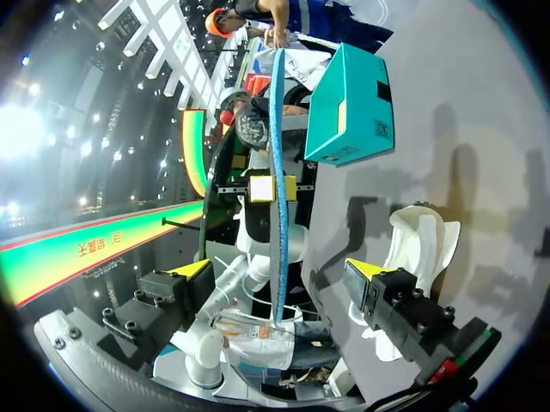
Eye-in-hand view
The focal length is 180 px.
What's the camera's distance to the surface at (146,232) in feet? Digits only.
16.1

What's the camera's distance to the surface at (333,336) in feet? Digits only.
1.5

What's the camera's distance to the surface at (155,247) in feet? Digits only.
17.4

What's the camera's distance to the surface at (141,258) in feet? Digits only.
15.2

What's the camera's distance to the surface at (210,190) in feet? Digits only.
8.5

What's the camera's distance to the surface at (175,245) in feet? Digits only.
19.9

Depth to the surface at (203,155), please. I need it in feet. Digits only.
20.8

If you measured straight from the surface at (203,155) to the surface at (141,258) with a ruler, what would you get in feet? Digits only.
14.5

